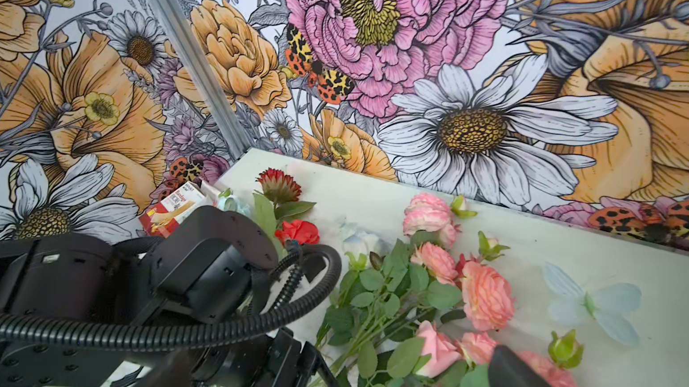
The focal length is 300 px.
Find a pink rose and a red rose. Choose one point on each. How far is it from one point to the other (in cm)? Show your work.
Pink rose: at (486, 290), depth ≈ 35.1 cm
Red rose: at (299, 231), depth ≈ 52.0 cm
Gap across the image ≈ 24.5 cm
Depth gap = 52.0 - 35.1 = 16.9 cm
Distance = √(gap across the image² + depth gap²) = √(24.5² + 16.9²) = 29.8 cm
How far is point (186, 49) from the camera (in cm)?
68.3
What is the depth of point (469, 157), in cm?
50.3
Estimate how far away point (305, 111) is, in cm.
64.2
